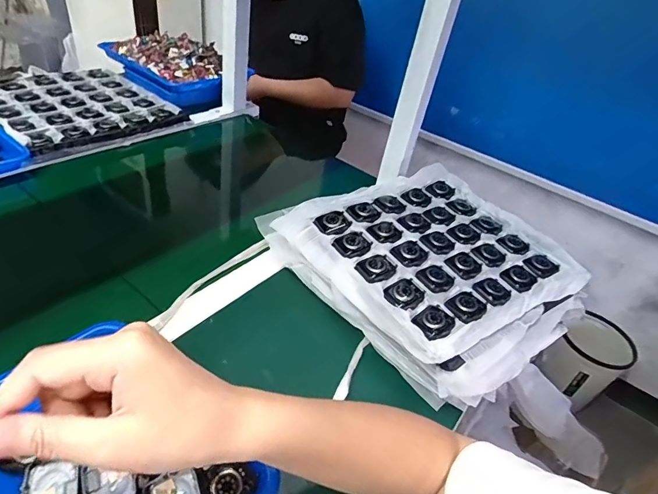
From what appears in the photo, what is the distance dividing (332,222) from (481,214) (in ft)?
0.728

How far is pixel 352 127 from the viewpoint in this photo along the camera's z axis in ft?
4.026

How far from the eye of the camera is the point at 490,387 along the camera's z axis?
44.2 cm

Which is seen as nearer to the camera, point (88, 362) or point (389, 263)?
point (88, 362)

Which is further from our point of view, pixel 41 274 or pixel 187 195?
pixel 187 195

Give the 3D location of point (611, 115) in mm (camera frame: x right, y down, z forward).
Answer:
(489, -228, 738)

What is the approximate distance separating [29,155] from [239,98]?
1.372 feet

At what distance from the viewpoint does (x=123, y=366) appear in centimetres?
20.6

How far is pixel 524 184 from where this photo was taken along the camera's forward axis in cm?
101.2

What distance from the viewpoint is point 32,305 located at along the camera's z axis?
36.72 inches

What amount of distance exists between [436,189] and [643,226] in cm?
52.9

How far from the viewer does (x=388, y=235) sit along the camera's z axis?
0.554 meters

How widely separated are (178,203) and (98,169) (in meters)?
0.392

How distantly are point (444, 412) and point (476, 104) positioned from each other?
800mm

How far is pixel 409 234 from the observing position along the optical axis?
1.842ft

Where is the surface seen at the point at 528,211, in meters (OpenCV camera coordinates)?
(0.492, -0.088, 1.049)

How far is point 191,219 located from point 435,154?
1107 mm

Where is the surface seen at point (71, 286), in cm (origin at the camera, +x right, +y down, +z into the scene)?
(-59.9, 9.1, 98.9)

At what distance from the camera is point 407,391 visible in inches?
18.62

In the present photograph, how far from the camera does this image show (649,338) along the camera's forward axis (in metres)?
1.041

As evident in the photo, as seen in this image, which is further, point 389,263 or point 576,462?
point 576,462

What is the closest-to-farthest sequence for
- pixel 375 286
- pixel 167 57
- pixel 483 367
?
pixel 483 367 → pixel 375 286 → pixel 167 57

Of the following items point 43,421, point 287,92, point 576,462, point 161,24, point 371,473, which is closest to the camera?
point 43,421
